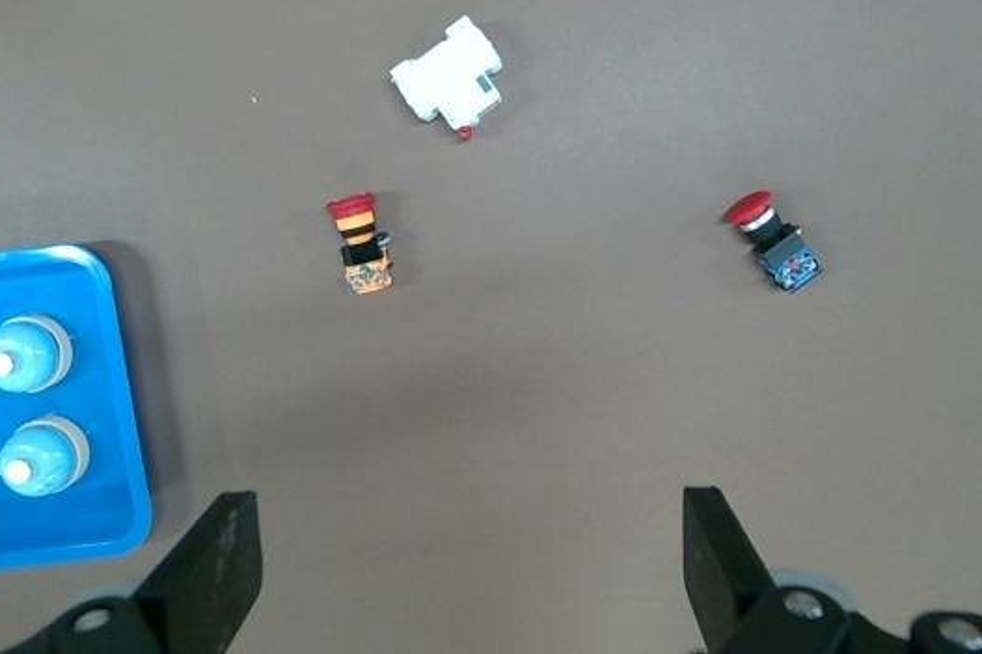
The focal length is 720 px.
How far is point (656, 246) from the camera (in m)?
0.59
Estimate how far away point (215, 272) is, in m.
0.60
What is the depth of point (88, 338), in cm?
60.7
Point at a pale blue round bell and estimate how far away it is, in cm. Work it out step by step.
Position in the image: (27, 349)
Opposite edges: (26, 317), (26, 392)
Size in the image = 392 - 317 = 75 px
Physical size: about 6.0 cm
Depth = focal length * physical size / size in the image = 720 * 6.0 / 75 = 57.6 cm
